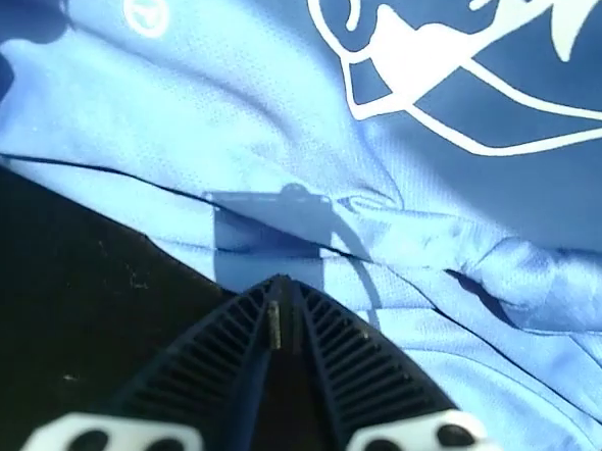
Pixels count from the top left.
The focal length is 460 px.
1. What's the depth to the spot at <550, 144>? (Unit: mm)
Approximately 159 mm.
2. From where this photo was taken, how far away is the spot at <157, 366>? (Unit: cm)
About 9.5 cm from the camera.
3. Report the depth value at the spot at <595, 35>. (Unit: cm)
Roughly 14.4 cm.
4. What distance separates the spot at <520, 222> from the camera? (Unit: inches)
Estimated at 6.7 in.
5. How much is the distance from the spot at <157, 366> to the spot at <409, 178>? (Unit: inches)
Straight line: 4.3 in.
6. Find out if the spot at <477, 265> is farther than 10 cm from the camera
Yep
